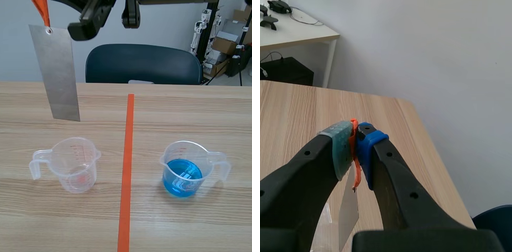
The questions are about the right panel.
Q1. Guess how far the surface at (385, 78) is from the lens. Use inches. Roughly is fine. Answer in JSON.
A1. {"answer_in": 45}

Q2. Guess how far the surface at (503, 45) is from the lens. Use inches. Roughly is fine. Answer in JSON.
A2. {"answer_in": 31}

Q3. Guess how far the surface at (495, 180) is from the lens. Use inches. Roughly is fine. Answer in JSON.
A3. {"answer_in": 41}

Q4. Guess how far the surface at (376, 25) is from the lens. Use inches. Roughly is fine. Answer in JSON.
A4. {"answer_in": 40}

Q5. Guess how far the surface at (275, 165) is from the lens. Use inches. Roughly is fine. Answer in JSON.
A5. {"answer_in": 19}

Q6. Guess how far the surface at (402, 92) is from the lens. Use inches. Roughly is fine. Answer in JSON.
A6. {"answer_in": 44}

